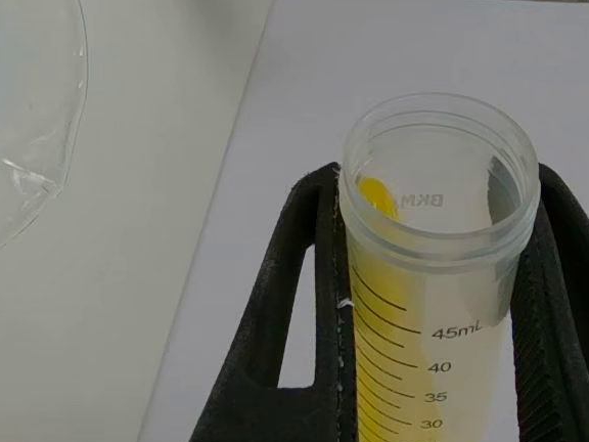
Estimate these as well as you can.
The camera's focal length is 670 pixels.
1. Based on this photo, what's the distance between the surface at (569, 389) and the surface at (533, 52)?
~33.2 cm
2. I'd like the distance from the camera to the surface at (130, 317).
~36.0 cm
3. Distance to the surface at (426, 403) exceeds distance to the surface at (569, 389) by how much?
~4.6 cm
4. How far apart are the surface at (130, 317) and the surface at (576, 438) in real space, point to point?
~31.0 cm
